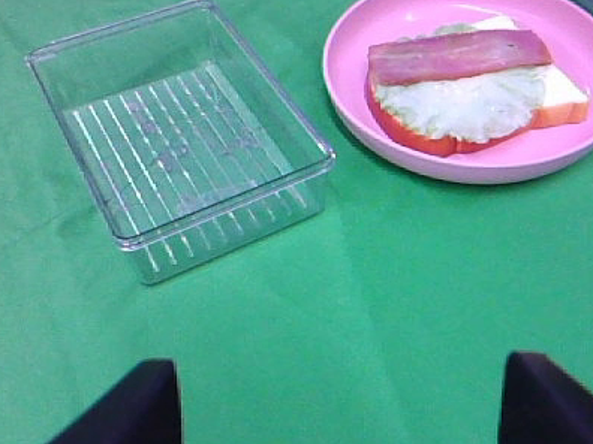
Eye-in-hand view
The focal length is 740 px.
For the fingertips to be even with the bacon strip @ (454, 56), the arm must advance 41.9 cm.
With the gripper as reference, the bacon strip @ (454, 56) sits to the right.
